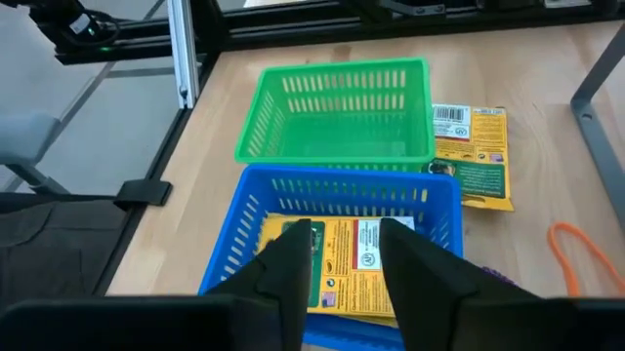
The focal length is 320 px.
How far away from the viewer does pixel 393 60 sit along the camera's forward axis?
0.280 meters

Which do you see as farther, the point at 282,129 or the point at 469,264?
the point at 282,129

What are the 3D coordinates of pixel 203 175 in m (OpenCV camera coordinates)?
(-0.113, -0.002, 0.325)

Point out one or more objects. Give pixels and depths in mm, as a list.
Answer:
- green basket (337, 109): 329 mm
- blue basket (252, 209): 237 mm
- table (547, 89): 303 mm

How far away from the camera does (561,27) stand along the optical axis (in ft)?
1.136

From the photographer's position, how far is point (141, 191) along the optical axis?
314mm

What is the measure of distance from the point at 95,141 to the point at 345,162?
185.8 cm

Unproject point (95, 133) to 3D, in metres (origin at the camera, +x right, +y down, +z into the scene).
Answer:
(-1.183, -0.240, 1.696)

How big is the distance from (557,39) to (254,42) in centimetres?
35.9

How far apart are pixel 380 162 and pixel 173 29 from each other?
30.5cm

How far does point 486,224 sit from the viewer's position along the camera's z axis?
0.788 feet

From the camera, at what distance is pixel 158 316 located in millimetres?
35

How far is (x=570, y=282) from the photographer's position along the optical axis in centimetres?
20.8

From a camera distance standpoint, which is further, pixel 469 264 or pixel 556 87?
pixel 556 87

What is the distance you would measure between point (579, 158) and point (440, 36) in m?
0.207

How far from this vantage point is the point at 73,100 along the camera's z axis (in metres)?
1.919

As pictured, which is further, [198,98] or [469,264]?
[198,98]

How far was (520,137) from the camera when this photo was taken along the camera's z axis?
27.8 cm
